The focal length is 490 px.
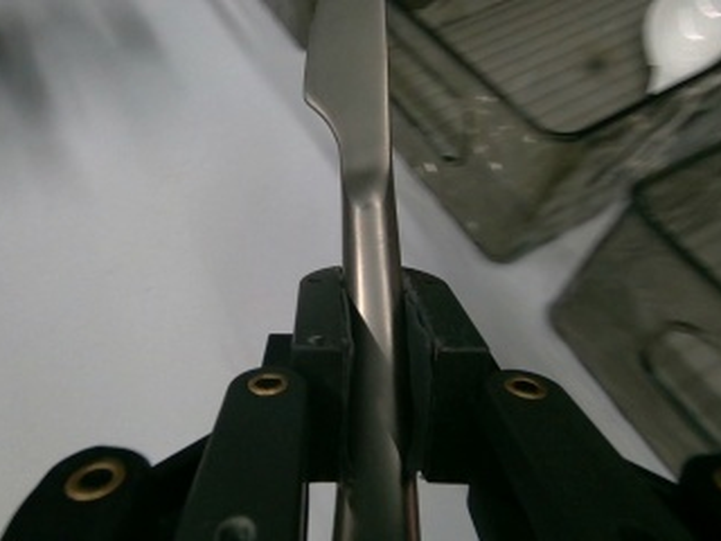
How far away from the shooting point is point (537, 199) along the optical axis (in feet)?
0.60

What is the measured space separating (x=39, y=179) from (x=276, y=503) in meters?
0.26

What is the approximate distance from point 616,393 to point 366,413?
0.14 metres

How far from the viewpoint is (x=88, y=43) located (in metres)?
0.29

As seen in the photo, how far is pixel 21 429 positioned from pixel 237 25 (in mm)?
254

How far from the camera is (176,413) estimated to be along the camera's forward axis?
0.607 feet

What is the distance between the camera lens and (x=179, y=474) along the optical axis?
61 mm

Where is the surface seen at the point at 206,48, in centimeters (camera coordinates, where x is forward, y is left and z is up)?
(29.1, 9.4, 13.5)

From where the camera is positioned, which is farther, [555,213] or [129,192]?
[129,192]

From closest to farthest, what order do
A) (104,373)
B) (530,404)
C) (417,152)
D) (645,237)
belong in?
1. (530,404)
2. (645,237)
3. (104,373)
4. (417,152)

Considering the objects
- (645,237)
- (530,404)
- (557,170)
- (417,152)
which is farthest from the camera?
(417,152)

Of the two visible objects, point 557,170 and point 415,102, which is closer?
point 557,170

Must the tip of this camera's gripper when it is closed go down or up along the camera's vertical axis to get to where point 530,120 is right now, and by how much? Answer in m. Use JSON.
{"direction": "up", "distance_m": 0.052}

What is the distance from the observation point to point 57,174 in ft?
0.80

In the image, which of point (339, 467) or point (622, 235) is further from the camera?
point (622, 235)

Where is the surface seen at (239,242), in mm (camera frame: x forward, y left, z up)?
(223, 56, 13)

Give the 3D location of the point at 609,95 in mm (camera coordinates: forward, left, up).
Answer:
(260, -126, 89)

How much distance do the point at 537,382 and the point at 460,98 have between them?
0.428ft

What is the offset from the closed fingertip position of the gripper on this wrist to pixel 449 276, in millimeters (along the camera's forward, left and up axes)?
(99, -38, 4)

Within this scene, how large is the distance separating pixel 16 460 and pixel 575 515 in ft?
0.67

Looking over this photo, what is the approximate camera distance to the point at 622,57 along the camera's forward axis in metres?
0.28

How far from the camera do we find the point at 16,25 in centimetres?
30.5

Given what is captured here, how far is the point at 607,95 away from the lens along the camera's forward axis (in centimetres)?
26.0

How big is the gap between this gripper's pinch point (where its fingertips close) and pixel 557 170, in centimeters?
9.5

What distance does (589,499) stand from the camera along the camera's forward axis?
0.05m

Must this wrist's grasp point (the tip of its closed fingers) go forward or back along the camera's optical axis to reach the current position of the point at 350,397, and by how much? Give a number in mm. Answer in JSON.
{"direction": "back", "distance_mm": 27}

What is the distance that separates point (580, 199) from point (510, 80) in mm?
104
